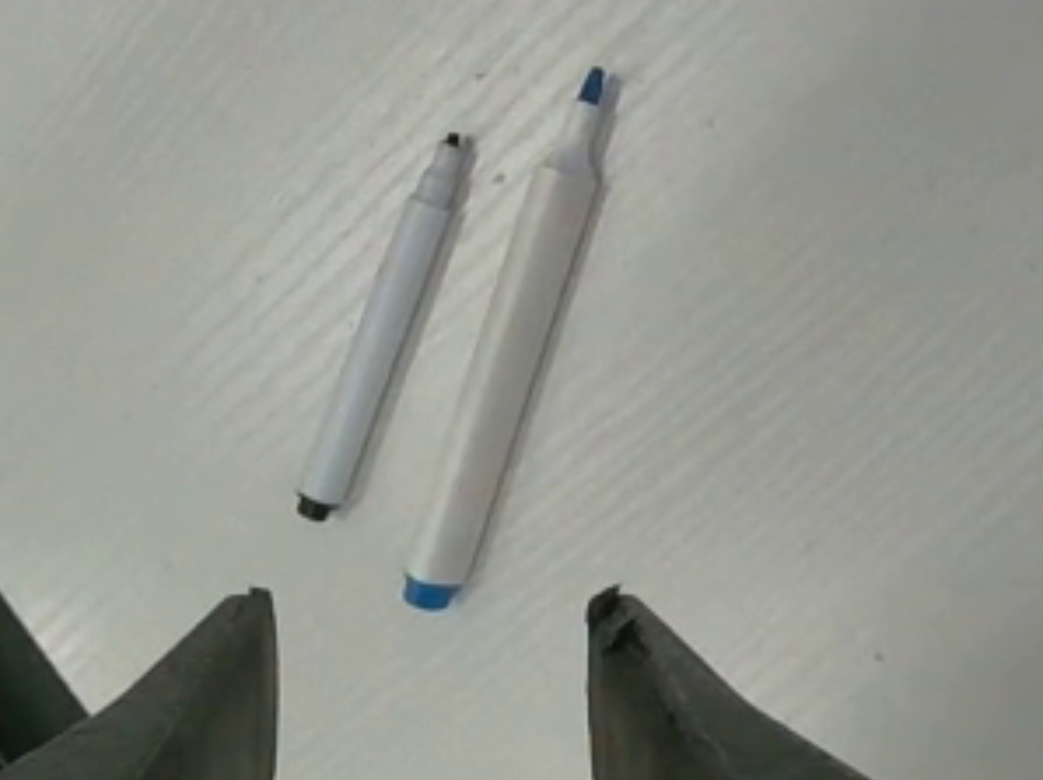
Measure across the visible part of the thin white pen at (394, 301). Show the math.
Real span ≈ 8.4 cm
Opposite edges: (311, 520), (457, 137)
Span in the image = √((457 - 311)² + (520 - 137)²) = 410 px
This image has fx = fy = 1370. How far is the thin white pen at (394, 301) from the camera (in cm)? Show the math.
Depth = focal length × real span / span in the image = 1370 × 8.4 / 410 = 28.1 cm
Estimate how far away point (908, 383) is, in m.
0.245
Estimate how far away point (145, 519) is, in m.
0.313
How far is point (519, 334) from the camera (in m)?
0.268
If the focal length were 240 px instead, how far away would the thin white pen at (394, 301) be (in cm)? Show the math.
Depth = focal length × real span / span in the image = 240 × 8.4 / 410 = 4.9 cm
